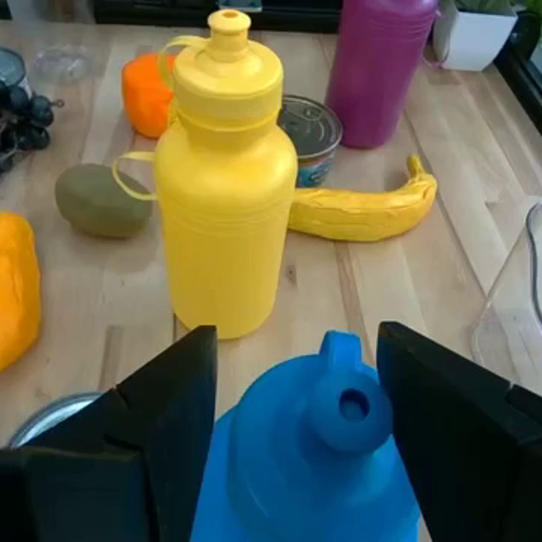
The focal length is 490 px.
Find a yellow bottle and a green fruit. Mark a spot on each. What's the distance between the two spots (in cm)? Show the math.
Yellow bottle: at (225, 158), depth ≈ 22.3 cm
Green fruit: at (104, 213), depth ≈ 34.4 cm
Offset across the image ≈ 9.4 cm
Depth offset = 34.4 − 22.3 = 12.1 cm
Total distance = √(offset across the image² + depth offset²) = √(9.4² + 12.1²) = 15.3 cm
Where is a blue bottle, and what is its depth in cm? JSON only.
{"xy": [304, 476], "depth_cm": 10.7}
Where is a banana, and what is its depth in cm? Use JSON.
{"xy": [345, 216], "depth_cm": 36.8}
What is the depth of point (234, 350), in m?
0.32
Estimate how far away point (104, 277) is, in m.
0.35
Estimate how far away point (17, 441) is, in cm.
24.5
